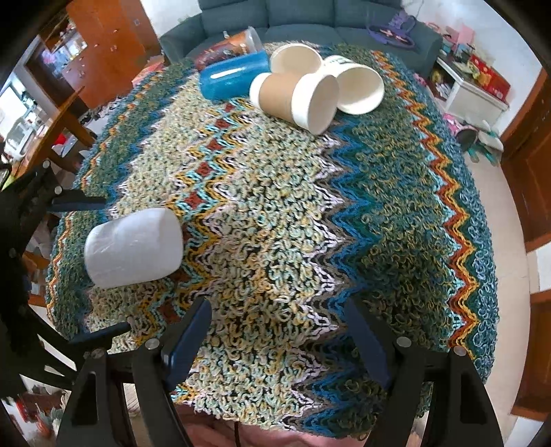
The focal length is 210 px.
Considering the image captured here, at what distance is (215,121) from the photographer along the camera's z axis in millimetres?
236

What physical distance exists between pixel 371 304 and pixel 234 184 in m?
0.166

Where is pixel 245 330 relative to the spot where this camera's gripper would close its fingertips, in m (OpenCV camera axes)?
(-0.028, 0.033, 0.029)

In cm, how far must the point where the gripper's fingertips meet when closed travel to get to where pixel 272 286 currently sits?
3.9

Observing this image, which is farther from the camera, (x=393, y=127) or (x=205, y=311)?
(x=393, y=127)

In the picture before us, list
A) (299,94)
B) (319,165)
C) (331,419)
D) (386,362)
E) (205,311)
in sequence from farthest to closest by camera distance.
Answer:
(319,165), (299,94), (331,419), (205,311), (386,362)

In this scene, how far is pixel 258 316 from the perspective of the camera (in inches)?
6.36

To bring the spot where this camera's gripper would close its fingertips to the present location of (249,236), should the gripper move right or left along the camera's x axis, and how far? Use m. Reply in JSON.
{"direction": "left", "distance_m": 0.027}

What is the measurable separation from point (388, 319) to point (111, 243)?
0.236 meters

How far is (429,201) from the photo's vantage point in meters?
0.177

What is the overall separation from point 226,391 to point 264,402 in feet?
0.109

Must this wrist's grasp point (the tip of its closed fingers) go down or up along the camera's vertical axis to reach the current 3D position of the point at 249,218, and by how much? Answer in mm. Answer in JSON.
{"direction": "up", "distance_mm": 58}

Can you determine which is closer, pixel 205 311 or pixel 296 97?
pixel 205 311

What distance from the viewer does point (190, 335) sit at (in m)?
0.082

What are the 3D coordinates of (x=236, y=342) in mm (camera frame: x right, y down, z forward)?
(-34, 81, 156)

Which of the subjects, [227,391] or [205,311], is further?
[227,391]

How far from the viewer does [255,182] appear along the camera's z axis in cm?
19.9

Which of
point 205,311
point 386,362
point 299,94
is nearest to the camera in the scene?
point 386,362

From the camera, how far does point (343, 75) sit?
0.176m

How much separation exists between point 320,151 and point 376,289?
147 mm

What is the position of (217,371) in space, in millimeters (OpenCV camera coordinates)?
(-51, 106, 148)

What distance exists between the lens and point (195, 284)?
175 millimetres

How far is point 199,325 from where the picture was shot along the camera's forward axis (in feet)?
0.304

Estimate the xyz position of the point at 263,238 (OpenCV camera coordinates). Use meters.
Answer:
(-0.013, -0.004, 0.182)

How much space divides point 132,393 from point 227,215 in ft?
0.727

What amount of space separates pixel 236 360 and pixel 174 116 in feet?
1.100

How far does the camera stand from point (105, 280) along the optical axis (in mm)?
142
